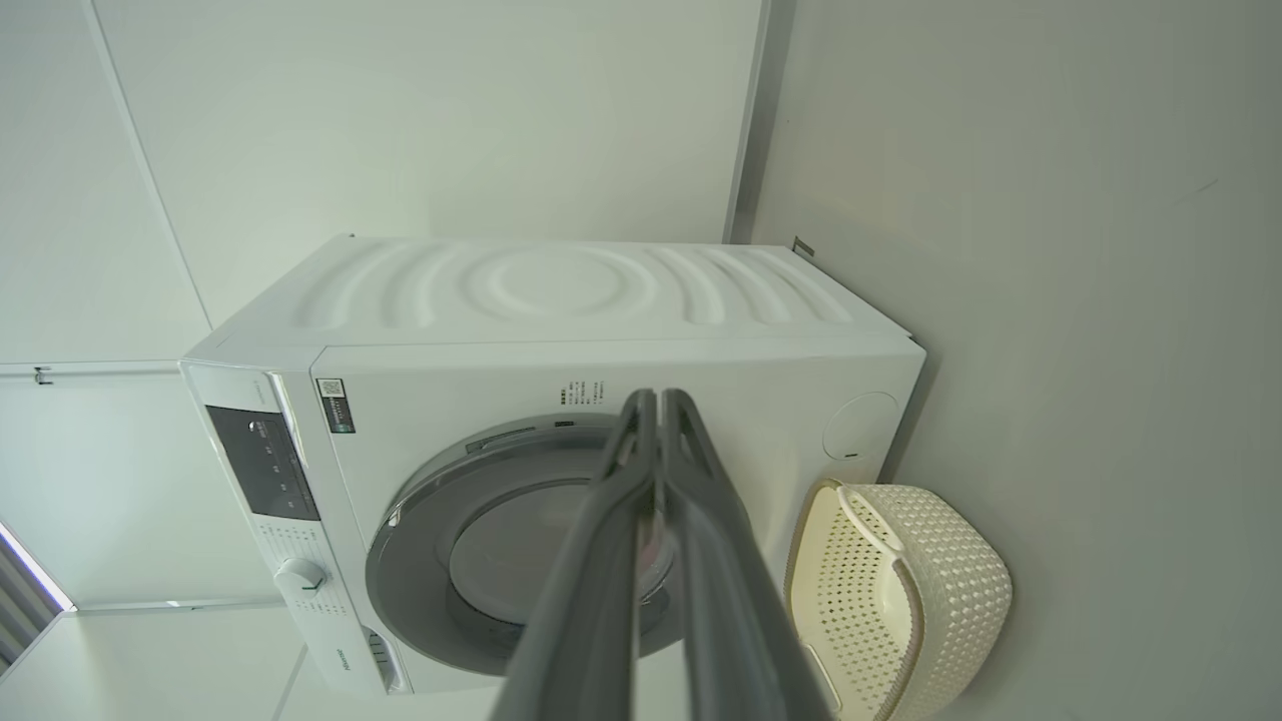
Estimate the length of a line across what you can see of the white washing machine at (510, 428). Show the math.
Actual size ≈ 78.6 cm
Edges: (248, 518), (870, 306)
Size in the image = sqrt((870 - 248)^2 + (518 - 306)^2) = 657 px
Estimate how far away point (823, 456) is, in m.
0.596
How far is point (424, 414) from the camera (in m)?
0.492
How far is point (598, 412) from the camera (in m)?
0.522
